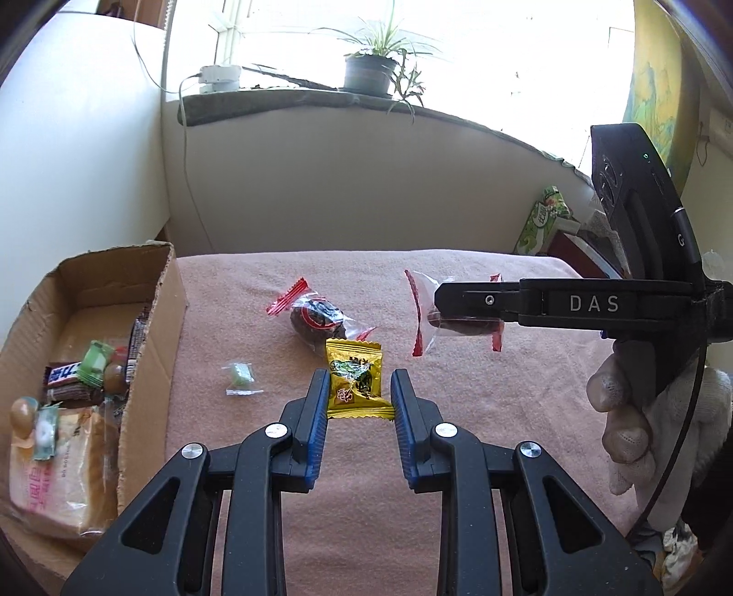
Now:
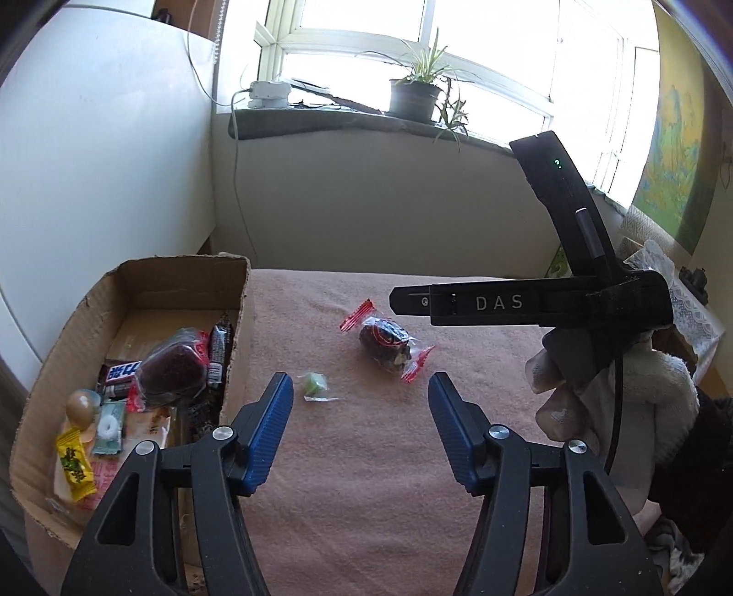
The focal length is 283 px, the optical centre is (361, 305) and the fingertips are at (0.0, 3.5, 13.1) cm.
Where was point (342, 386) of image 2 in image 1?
[272, 376]
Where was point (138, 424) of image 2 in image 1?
[68, 427]
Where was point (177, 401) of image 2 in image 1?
[103, 401]
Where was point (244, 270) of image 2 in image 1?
[166, 257]
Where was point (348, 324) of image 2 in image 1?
[277, 307]
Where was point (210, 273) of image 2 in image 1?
[138, 264]
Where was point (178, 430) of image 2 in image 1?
[103, 431]
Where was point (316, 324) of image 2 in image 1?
[248, 309]
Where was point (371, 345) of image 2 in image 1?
[303, 329]
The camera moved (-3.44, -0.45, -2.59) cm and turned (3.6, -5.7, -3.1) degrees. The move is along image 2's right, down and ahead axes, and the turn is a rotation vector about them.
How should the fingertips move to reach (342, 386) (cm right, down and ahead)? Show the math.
In image 1: (272, 376)
Lens distortion: too large to triangulate
Estimated depth ≈ 22.7 cm
Right of the camera ≈ -1.5 cm
Down from the camera ≈ 6.7 cm
Offset = (right, down, depth) − fingertips = (-1.5, 6.7, 22.7) − (0.0, 3.5, 13.1) = (-1.5, 3.2, 9.6) cm
Between the fingers? no
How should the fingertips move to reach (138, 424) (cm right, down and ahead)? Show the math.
In image 1: (68, 427)
Lens distortion: too large to triangulate
Estimated depth ≈ 12.5 cm
Right of the camera ≈ -14.0 cm
Down from the camera ≈ 7.5 cm
Offset = (right, down, depth) − fingertips = (-14.0, 7.5, 12.5) − (0.0, 3.5, 13.1) = (-14.0, 4.0, -0.6) cm
Between the fingers? no
